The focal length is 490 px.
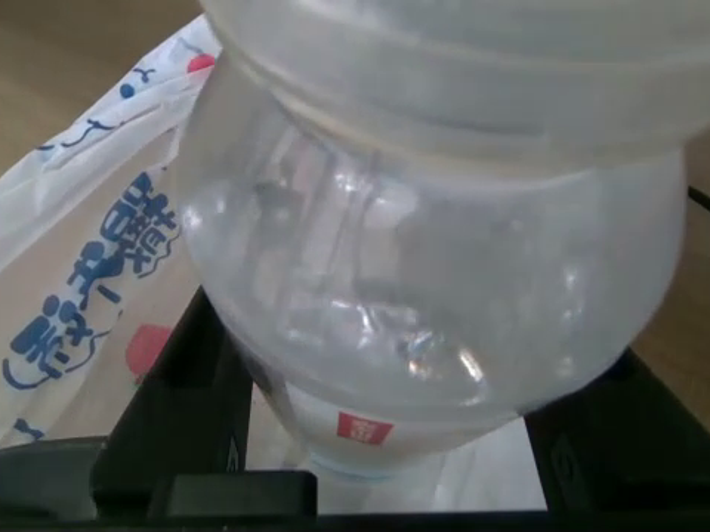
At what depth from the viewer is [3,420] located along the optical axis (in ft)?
0.620

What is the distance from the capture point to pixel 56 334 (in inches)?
7.85

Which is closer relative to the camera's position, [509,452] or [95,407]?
[509,452]

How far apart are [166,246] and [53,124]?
20.6 centimetres

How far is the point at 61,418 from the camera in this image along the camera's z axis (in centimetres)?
20.0

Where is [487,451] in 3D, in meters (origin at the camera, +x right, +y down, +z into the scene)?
(0.048, 0.067, 0.178)

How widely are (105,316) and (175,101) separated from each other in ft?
0.326

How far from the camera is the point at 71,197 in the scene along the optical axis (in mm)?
192

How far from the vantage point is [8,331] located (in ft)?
0.620

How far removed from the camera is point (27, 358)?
19.5cm

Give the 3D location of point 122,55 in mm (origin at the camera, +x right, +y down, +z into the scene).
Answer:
(-197, -178, 398)

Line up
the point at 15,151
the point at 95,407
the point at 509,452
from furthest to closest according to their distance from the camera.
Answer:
the point at 15,151 > the point at 95,407 > the point at 509,452

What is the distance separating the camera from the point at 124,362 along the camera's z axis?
0.218 m

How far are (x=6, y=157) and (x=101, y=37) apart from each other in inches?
6.07

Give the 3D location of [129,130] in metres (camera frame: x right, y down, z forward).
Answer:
(-0.093, -0.056, 0.196)

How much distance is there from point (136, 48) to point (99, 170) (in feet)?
0.874

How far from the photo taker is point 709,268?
0.244 m

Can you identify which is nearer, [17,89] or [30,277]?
[30,277]

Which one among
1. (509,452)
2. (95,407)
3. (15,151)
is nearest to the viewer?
(509,452)

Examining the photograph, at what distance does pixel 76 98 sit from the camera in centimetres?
36.7

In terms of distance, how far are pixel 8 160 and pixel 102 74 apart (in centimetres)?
10.5

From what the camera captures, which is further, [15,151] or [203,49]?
[15,151]
